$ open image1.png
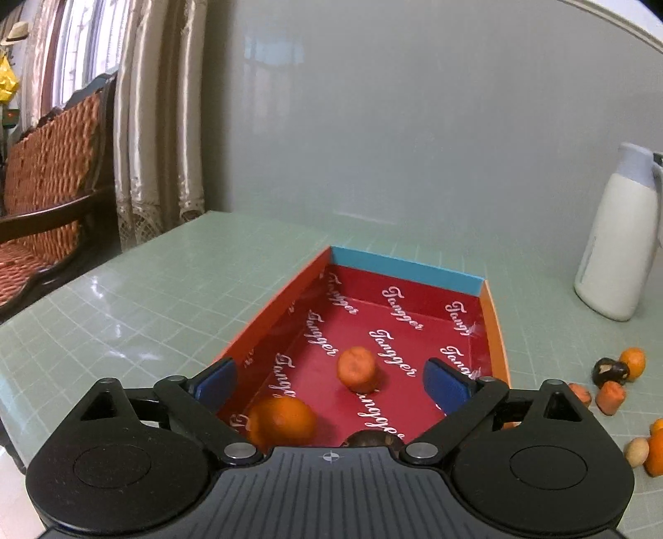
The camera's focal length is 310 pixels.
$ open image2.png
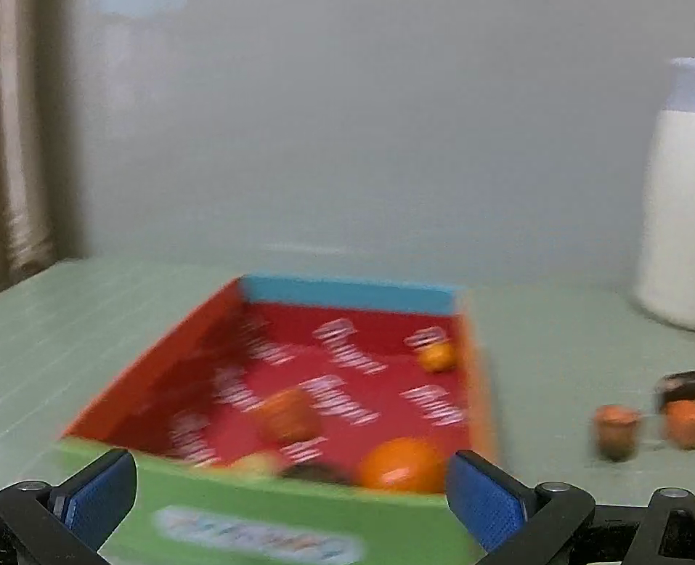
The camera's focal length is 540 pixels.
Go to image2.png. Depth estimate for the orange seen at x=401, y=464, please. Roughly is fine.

21 cm

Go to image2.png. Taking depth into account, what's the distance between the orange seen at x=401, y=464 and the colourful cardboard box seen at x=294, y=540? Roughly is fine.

6 cm

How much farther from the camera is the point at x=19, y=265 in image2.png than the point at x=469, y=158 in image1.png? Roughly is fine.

21 cm

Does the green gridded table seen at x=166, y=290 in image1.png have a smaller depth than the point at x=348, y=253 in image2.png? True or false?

True

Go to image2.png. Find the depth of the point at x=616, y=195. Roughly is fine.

56 cm

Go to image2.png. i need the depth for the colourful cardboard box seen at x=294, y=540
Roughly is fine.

18 cm

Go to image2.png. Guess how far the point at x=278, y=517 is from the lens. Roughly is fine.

17 cm

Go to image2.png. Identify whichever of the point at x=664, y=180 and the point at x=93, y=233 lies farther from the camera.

The point at x=93, y=233

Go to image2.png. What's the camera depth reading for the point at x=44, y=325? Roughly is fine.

44 cm

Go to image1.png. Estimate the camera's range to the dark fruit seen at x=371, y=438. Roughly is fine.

15 cm

